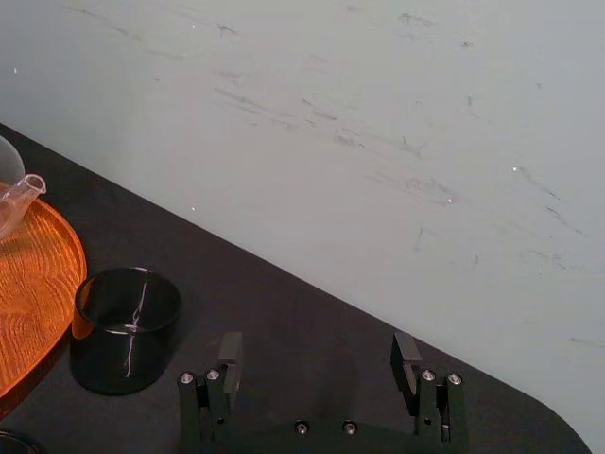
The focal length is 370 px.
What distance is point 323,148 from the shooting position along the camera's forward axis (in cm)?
38.2

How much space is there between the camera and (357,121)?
36.2 cm

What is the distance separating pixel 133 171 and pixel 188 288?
20.5 centimetres

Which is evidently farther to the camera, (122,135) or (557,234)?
(122,135)

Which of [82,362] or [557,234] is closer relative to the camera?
[82,362]

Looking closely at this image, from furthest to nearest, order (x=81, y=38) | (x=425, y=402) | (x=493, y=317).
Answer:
(x=81, y=38) > (x=493, y=317) > (x=425, y=402)

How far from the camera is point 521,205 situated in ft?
1.124

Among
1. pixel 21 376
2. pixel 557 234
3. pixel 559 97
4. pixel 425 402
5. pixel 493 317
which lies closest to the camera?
pixel 425 402

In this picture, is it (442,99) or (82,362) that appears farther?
(442,99)

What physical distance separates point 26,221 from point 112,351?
0.212 metres

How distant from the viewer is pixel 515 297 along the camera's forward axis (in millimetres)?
373

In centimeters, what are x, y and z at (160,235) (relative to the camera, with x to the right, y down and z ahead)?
(-16.1, 0.4, 41.4)

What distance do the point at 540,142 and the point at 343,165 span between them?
6.94 inches

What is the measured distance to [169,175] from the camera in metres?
0.455

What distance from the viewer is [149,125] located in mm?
440

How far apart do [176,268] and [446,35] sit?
1.079 feet

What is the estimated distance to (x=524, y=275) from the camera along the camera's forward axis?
14.31 inches

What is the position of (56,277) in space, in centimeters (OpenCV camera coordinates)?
(-20.5, 3.7, 30.4)

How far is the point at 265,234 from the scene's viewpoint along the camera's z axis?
44.0 cm

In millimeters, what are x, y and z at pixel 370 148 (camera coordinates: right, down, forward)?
(64, -84, 367)

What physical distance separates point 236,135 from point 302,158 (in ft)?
0.260

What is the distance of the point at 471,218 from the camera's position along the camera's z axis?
36.0cm

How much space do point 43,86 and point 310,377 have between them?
19.18 inches
